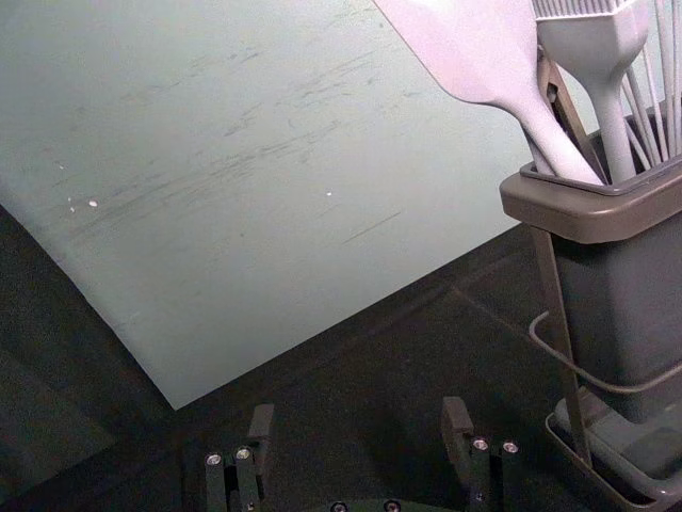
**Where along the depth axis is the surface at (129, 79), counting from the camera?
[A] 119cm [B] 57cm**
B

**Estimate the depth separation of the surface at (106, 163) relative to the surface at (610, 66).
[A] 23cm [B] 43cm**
B

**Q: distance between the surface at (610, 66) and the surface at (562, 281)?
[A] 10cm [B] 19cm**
A

